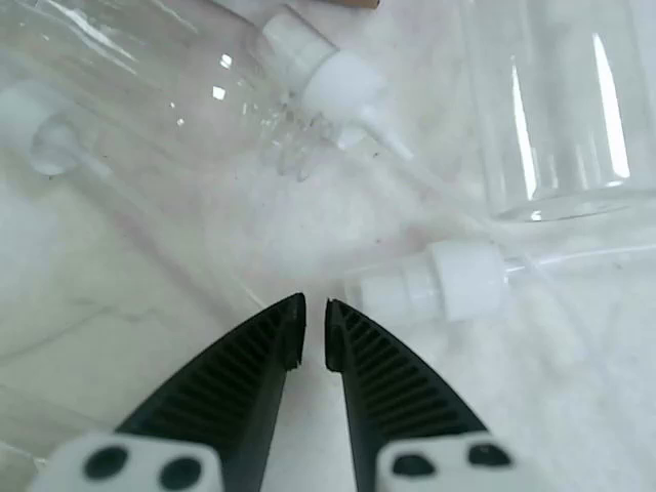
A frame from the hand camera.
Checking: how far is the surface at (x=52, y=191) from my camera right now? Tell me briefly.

Roughly 16.8 centimeters from the viewpoint.

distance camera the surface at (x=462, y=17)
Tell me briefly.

Approximately 17.3 centimeters.

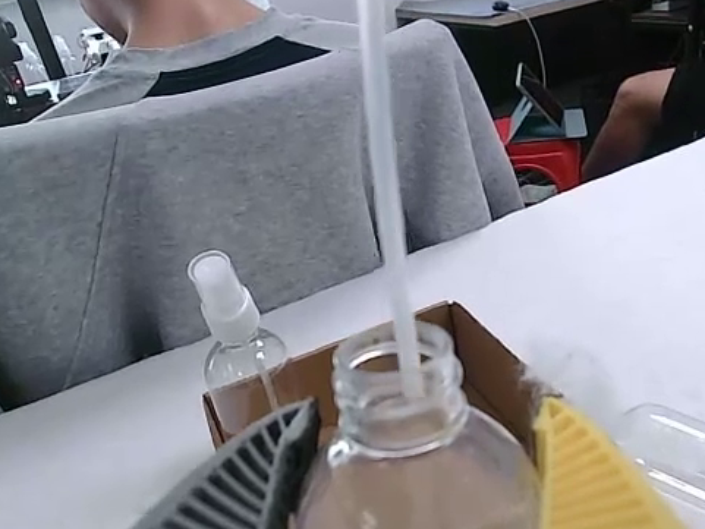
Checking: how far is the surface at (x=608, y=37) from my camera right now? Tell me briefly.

Roughly 214.8 centimeters from the viewpoint.

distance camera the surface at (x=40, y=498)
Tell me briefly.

Approximately 42.2 centimeters.

